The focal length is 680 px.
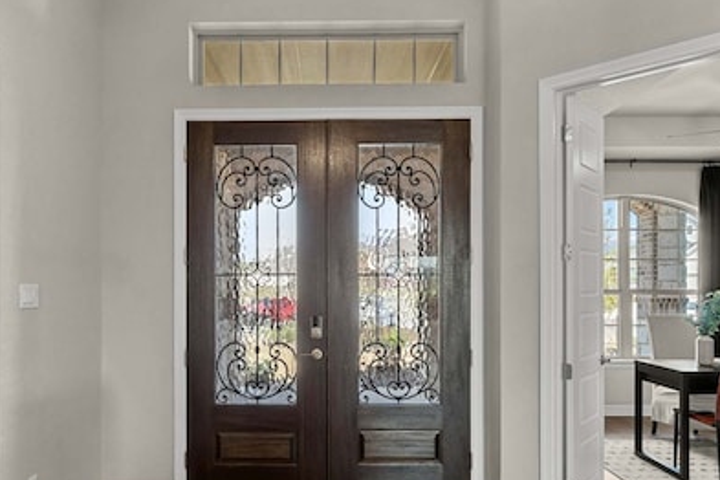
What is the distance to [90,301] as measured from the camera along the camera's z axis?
12.6 ft

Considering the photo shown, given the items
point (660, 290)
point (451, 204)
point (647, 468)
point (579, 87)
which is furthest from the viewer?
point (660, 290)

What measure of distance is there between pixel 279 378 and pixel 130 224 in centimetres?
131

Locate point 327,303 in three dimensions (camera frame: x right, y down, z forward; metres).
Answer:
(-0.20, 0.39, 4.10)

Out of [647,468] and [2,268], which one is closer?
[2,268]

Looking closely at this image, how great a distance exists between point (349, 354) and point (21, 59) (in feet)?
7.77

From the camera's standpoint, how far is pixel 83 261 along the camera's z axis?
3736mm

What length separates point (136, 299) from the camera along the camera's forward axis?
4050mm

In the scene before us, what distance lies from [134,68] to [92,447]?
230 centimetres

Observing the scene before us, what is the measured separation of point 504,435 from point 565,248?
1071 mm

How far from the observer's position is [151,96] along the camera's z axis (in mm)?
4122

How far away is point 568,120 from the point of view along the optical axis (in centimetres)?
366

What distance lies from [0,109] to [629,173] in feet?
20.3

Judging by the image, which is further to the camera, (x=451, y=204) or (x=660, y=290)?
(x=660, y=290)

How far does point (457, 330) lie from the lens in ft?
13.6

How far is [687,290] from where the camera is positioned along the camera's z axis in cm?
733

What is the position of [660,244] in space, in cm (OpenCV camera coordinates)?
(317, 6, 741)

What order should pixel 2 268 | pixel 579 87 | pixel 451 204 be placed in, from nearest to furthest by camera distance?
pixel 2 268 < pixel 579 87 < pixel 451 204

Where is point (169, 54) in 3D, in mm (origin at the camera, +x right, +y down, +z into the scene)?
(-1171, -1135, 4144)

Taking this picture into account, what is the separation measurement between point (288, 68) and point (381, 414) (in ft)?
7.28

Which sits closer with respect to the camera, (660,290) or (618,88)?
(618,88)

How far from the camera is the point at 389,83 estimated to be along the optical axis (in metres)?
4.24

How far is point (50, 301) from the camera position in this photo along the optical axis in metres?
3.29
